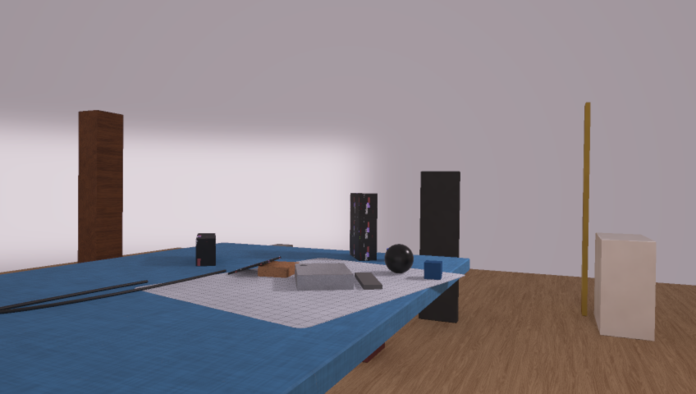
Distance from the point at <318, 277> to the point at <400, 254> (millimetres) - 203 mm
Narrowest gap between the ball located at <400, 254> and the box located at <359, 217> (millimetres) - 144 mm
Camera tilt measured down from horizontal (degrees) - 1 degree
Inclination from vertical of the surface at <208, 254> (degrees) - 0 degrees
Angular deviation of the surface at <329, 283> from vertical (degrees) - 0 degrees
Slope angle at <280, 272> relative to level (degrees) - 89 degrees
